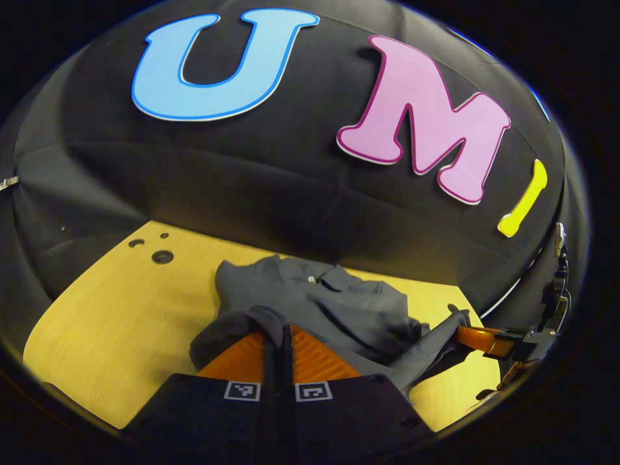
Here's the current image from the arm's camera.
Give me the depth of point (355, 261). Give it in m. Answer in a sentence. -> In this image, the depth of point (355, 261) is roughly 0.526 m.
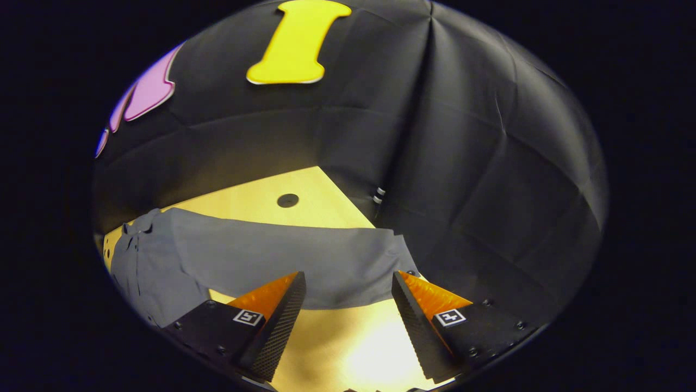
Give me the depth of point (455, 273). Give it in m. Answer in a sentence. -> In this image, the depth of point (455, 273) is roughly 0.515 m.
